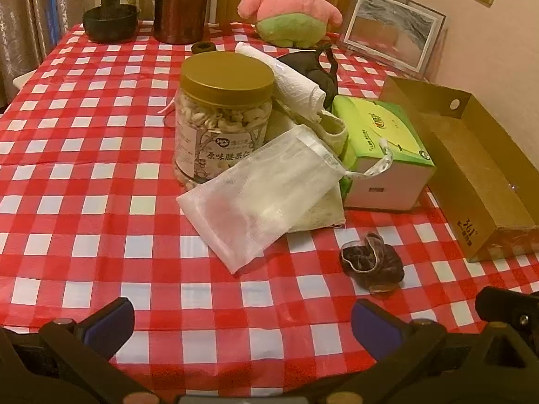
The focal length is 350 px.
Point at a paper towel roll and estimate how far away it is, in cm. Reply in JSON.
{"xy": [297, 91], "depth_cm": 32.7}
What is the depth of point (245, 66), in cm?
32.0
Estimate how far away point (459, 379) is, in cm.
5.9
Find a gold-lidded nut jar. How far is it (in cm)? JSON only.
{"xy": [225, 91], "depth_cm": 28.7}
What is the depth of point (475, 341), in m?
0.075
